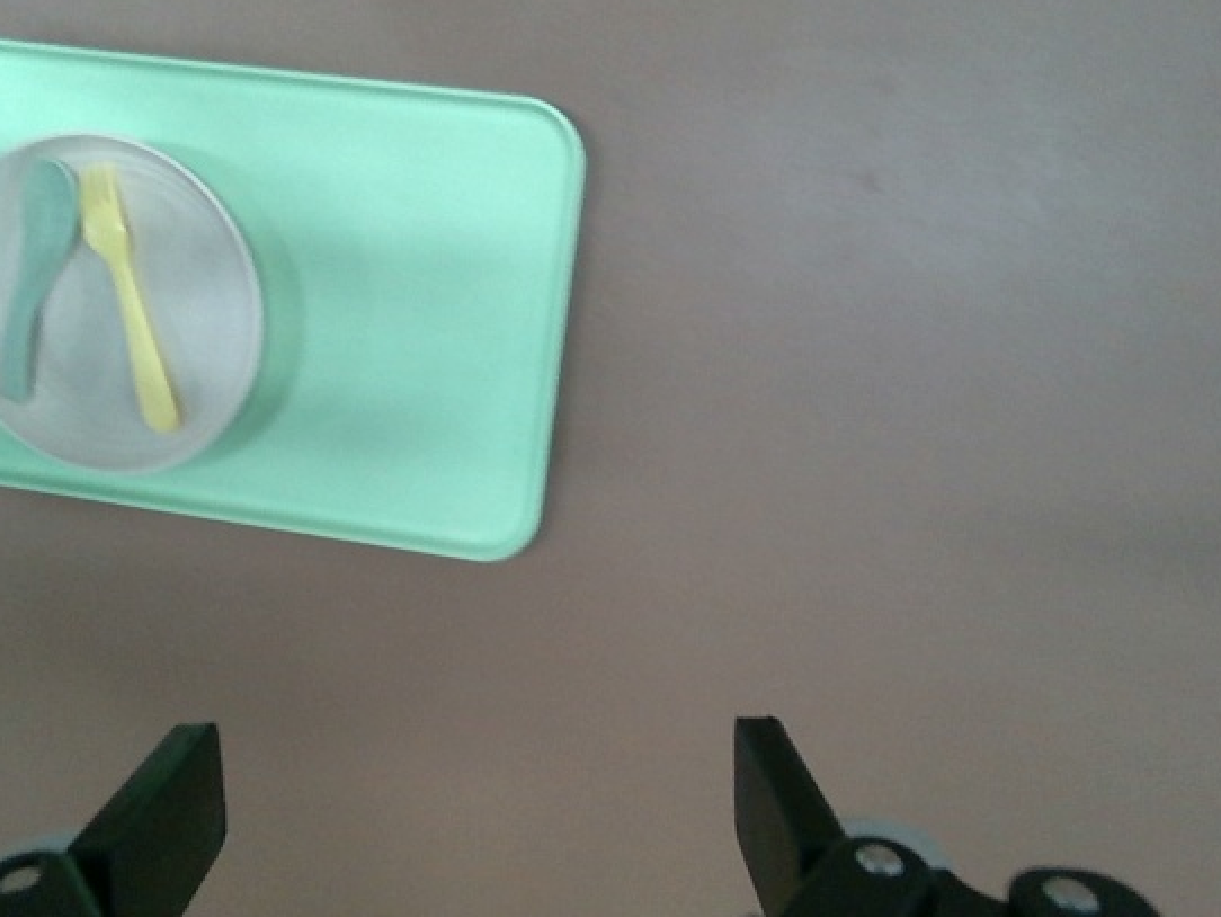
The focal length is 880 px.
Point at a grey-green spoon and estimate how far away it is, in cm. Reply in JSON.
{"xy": [48, 188], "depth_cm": 49.5}
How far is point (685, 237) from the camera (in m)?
0.481
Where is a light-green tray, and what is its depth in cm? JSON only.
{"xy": [408, 215], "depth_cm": 49.3}
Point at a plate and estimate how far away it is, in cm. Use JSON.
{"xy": [77, 417], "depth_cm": 53.7}
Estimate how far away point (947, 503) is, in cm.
49.7
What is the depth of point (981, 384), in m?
0.480
